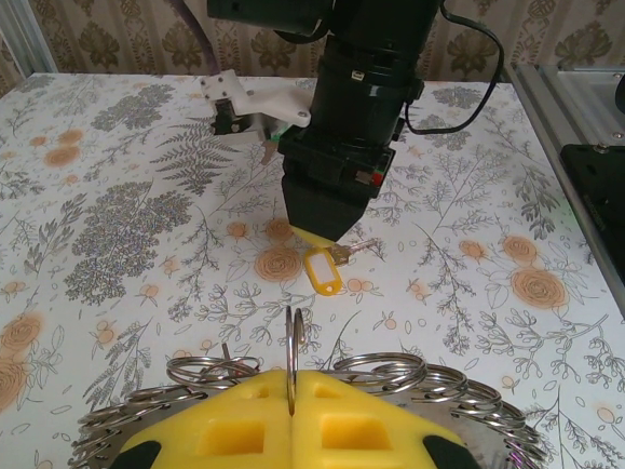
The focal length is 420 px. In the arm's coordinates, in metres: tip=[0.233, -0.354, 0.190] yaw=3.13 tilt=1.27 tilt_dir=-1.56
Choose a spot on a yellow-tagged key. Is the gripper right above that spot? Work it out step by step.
Yellow-tagged key: pixel (318, 263)
Spot straight below the gripper: below the picture
Error right in the picture ~ 0.014 m
Error up in the picture ~ 0.193 m
Picture right, in the arm's axes = (cos(yaw), sin(yaw)) = (cos(3.13), sin(3.13)) = (-1.000, 0.012)
Picture up, in the arm's axes = (-sin(yaw), cos(yaw)) = (-0.012, -1.000)
Move = error right * picture right + error up * picture up = 0.014 * (-1.000, 0.012) + 0.193 * (-0.012, -1.000) = (-0.016, -0.193) m
Goal = tip + move = (0.233, -0.354) + (-0.016, -0.193) = (0.217, -0.547) m
Distance to move = sqrt((-0.016)**2 + (-0.193)**2) = 0.194 m
Lined up (within 0.02 m)? 0.194 >= 0.02, so no
